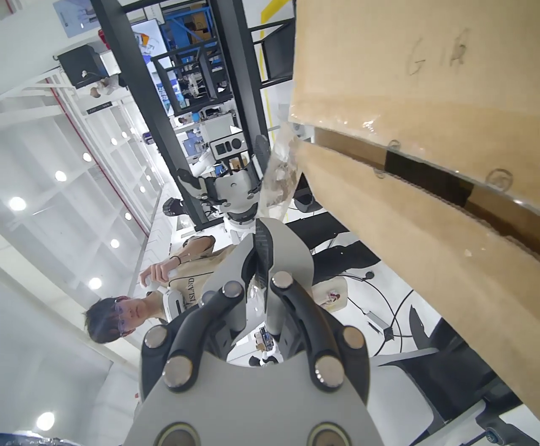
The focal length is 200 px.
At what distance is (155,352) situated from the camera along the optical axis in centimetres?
6.6

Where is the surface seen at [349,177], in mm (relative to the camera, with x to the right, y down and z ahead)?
(79, -45, 188)

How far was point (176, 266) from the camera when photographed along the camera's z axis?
3.044ft

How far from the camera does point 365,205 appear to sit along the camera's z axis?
0.625ft

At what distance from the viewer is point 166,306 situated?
851mm

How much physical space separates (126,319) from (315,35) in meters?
1.09

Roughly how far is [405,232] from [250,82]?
2.055ft

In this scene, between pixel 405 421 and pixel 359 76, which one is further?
pixel 405 421

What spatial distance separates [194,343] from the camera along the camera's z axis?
66 mm

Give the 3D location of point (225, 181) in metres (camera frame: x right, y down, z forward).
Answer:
(-0.058, -0.066, 0.304)

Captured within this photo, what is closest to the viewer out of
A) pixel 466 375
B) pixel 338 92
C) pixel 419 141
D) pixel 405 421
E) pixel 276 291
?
pixel 276 291

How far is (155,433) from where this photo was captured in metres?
0.05

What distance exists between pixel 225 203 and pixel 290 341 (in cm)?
25.2

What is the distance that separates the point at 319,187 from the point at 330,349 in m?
0.23

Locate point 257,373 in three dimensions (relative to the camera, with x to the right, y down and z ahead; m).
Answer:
(-0.002, 0.045, 0.063)

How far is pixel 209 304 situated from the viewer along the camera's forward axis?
78 mm

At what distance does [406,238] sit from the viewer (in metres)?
0.16

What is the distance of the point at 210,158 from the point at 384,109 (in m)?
1.50

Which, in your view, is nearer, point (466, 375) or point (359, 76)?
point (359, 76)

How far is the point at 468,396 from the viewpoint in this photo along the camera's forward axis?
1.898 feet

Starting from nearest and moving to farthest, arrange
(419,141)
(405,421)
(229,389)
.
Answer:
1. (229,389)
2. (419,141)
3. (405,421)

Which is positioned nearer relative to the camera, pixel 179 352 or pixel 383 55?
pixel 179 352

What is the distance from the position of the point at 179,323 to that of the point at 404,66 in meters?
0.18
